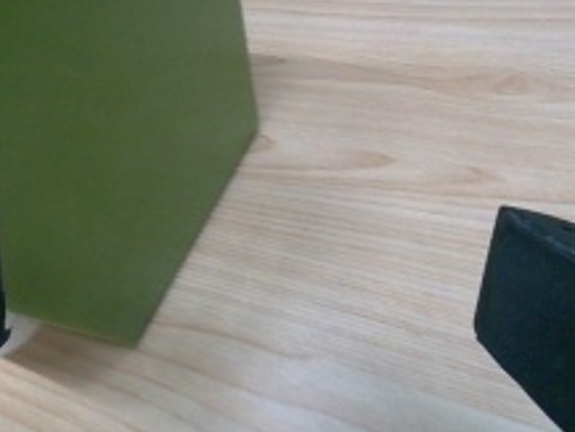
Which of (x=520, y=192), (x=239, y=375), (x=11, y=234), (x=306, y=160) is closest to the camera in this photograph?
(x=11, y=234)

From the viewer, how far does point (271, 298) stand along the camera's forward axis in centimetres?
19.8

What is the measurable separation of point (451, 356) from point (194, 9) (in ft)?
0.433

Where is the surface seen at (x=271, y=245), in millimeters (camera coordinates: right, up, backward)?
(-7, -11, -214)

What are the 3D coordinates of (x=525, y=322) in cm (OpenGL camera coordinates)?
(3.3, -1.5, -9.0)

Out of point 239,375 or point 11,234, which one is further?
point 239,375

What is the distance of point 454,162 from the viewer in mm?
236

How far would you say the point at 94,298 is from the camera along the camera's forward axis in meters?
0.162

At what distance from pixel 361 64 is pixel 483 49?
55 millimetres

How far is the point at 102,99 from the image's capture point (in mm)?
148

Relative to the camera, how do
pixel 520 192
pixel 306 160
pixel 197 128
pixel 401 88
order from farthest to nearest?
pixel 401 88, pixel 306 160, pixel 520 192, pixel 197 128

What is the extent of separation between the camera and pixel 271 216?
22.4cm

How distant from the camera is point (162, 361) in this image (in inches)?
7.23

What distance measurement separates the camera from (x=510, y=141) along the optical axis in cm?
24.2

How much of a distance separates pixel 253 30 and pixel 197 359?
0.206m

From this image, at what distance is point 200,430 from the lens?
0.549 feet

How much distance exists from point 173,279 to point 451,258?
3.74 inches

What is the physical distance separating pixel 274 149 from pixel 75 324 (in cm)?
12.4

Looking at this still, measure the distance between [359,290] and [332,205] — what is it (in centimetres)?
4.0

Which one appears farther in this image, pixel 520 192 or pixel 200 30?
pixel 520 192

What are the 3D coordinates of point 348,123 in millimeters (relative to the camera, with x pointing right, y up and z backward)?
(25, 40, -259)

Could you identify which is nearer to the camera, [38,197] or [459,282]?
[38,197]

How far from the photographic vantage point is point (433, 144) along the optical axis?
0.244 meters
